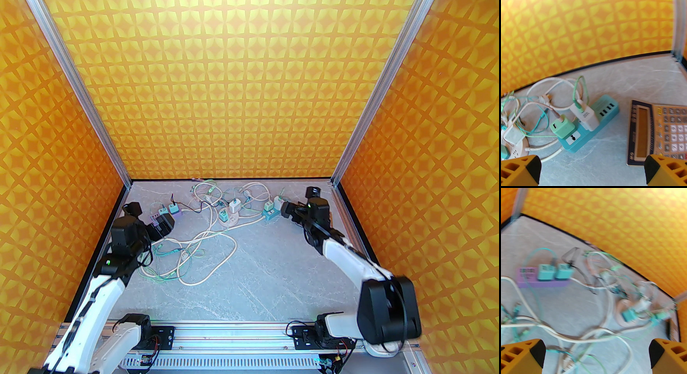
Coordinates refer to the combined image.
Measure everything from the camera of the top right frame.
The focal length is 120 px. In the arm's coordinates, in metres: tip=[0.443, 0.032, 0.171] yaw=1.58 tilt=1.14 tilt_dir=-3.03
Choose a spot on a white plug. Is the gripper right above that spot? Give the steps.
White plug: at (585, 116)
Going straight down, the gripper lands at: (610, 171)
Gap right in the image: about -0.032 m
Gap up in the image: about 0.094 m
Image right, in the arm's axes = (cos(yaw), sin(yaw)) = (cos(1.58), sin(1.58)) = (-0.009, 1.000)
Image up, in the arm's axes = (-sin(yaw), cos(yaw)) = (-1.000, -0.009)
Move = gap right * image right + gap up * image up = -0.032 * (-0.009, 1.000) + 0.094 * (-1.000, -0.009) = (-0.094, -0.033) m
New position = tip + move = (0.443, 0.032) + (-0.094, -0.033) = (0.349, -0.001) m
Length of the move = sqrt((-0.094)^2 + (-0.033)^2) = 0.100 m
Lined up (within 0.02 m)? 0.100 >= 0.02, so no
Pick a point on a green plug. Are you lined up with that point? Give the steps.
Green plug: at (563, 127)
Going straight down, the gripper lands at: (610, 171)
Gap right in the image: about -0.077 m
Gap up in the image: about 0.082 m
Image right, in the arm's axes = (cos(yaw), sin(yaw)) = (cos(1.58), sin(1.58)) = (-0.009, 1.000)
Image up, in the arm's axes = (-sin(yaw), cos(yaw)) = (-1.000, -0.009)
Move = gap right * image right + gap up * image up = -0.077 * (-0.009, 1.000) + 0.082 * (-1.000, -0.009) = (-0.081, -0.078) m
New position = tip + move = (0.443, 0.032) + (-0.081, -0.078) = (0.362, -0.046) m
Length of the move = sqrt((-0.081)^2 + (-0.078)^2) = 0.112 m
Lined up (within 0.02 m)? 0.112 >= 0.02, so no
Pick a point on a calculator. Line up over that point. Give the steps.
Calculator: at (663, 130)
Going straight down, the gripper lands at: (610, 171)
Gap right in the image: about 0.121 m
Gap up in the image: about 0.062 m
Image right, in the arm's axes = (cos(yaw), sin(yaw)) = (cos(1.58), sin(1.58)) = (-0.009, 1.000)
Image up, in the arm's axes = (-sin(yaw), cos(yaw)) = (-1.000, -0.009)
Move = gap right * image right + gap up * image up = 0.121 * (-0.009, 1.000) + 0.062 * (-1.000, -0.009) = (-0.063, 0.120) m
New position = tip + move = (0.443, 0.032) + (-0.063, 0.120) = (0.380, 0.152) m
Length of the move = sqrt((-0.063)^2 + 0.120^2) = 0.136 m
Lined up to begin with (within 0.02 m)? 0.136 >= 0.02, so no
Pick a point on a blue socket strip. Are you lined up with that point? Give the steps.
Blue socket strip: at (603, 112)
Going straight down, the gripper lands at: (610, 171)
Gap right in the image: about -0.004 m
Gap up in the image: about 0.126 m
Image right, in the arm's axes = (cos(yaw), sin(yaw)) = (cos(1.58), sin(1.58)) = (-0.009, 1.000)
Image up, in the arm's axes = (-sin(yaw), cos(yaw)) = (-1.000, -0.009)
Move = gap right * image right + gap up * image up = -0.004 * (-0.009, 1.000) + 0.126 * (-1.000, -0.009) = (-0.126, -0.005) m
New position = tip + move = (0.443, 0.032) + (-0.126, -0.005) = (0.317, 0.027) m
Length of the move = sqrt((-0.126)^2 + (-0.005)^2) = 0.126 m
Lined up (within 0.02 m)? 0.126 >= 0.02, so no
